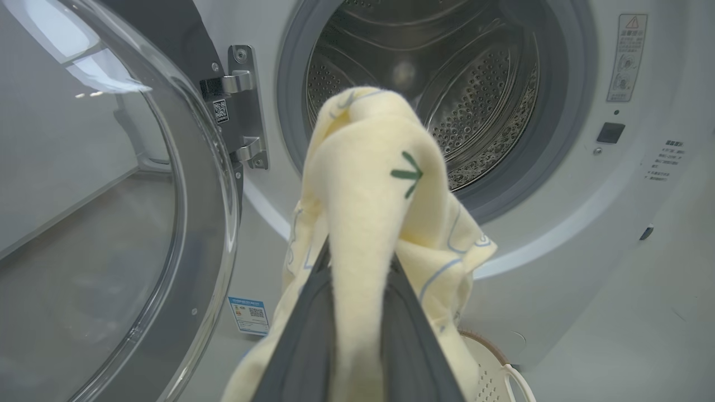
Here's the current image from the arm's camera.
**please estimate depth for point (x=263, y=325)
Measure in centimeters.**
48.0 cm

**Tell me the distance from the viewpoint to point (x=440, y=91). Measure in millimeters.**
617 mm

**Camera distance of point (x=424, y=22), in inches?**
20.7 in

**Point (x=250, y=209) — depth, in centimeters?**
33.5 cm

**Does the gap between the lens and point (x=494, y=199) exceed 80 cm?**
no

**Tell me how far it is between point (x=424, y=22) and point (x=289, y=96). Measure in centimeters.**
39.2 cm

